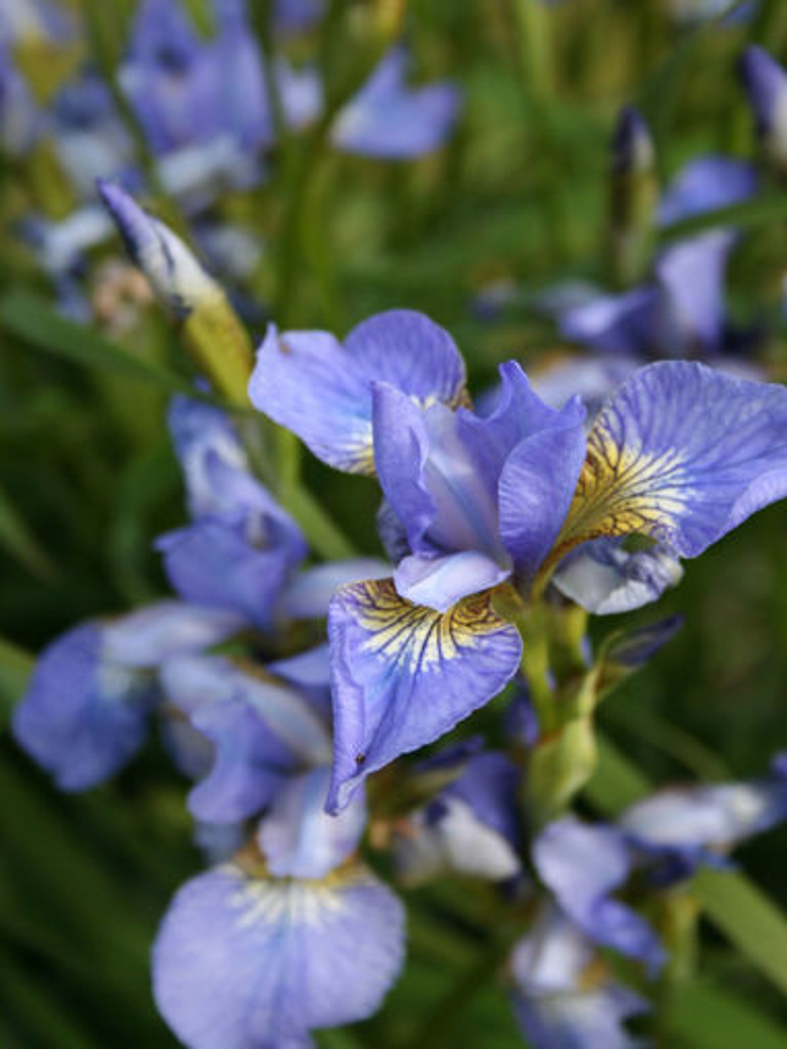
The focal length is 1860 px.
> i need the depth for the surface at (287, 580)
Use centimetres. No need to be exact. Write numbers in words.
thirty-seven centimetres
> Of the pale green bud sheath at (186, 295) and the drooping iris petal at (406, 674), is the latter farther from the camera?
no
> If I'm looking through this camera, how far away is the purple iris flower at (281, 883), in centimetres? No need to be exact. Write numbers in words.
thirty-six centimetres
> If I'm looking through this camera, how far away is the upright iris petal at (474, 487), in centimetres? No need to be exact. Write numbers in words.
thirty-one centimetres
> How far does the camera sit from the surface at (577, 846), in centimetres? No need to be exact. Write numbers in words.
thirty-five centimetres
